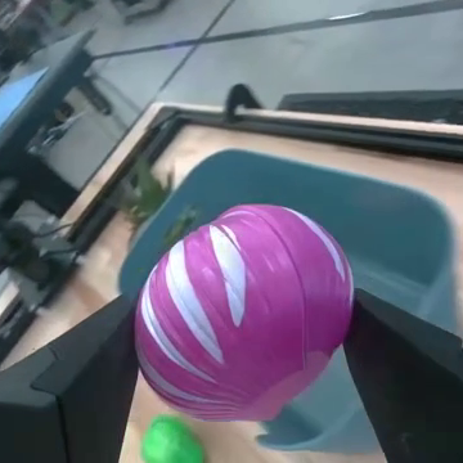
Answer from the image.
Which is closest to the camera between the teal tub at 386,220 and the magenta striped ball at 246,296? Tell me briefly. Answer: The magenta striped ball is nearer the lens.
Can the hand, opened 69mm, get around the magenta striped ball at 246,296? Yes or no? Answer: Yes
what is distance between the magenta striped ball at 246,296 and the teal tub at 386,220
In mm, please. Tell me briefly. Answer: Straight line: 279mm.
